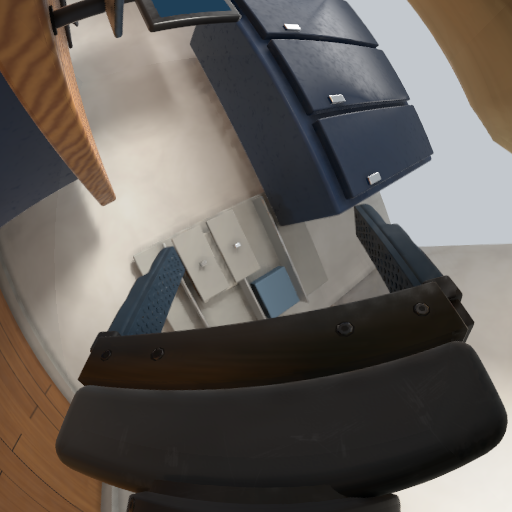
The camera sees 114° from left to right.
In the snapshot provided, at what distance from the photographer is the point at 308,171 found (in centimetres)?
113.4

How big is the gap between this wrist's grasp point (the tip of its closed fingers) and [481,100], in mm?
289

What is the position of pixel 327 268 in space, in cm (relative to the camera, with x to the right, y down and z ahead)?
(55.1, 9.6, 192.6)

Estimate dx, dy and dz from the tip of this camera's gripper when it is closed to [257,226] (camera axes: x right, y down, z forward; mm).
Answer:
(5, -170, 1405)

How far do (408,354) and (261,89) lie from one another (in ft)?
4.37

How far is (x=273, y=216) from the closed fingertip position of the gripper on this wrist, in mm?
1473

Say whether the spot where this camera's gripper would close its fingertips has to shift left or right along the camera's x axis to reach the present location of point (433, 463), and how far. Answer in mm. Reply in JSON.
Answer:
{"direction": "right", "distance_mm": 25}

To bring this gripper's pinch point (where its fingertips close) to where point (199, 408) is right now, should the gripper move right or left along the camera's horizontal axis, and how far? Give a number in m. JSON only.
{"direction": "left", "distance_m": 0.017}

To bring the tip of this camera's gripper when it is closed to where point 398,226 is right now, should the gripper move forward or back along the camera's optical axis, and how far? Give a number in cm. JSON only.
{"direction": "back", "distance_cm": 4.4}

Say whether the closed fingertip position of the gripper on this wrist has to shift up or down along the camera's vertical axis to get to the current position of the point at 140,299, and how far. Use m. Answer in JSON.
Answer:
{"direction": "down", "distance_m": 0.031}

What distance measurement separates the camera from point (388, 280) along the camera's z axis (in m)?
0.10

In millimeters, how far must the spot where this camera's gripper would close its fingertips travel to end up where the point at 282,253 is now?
1389

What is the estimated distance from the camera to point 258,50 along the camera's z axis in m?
0.95

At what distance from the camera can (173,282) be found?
0.15 metres

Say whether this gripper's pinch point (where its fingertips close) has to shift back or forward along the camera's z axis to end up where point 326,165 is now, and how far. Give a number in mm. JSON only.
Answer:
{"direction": "forward", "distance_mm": 931}

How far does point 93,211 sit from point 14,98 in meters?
1.08

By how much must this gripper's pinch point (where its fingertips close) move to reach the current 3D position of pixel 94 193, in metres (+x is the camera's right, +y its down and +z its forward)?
(-0.578, -0.212, 0.616)

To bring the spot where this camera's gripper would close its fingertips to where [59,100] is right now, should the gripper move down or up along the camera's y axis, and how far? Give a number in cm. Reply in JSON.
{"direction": "up", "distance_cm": 23.5}

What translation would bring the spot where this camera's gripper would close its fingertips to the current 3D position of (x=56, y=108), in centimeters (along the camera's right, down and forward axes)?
(-33.0, -23.0, 12.7)

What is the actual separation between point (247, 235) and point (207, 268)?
362 millimetres
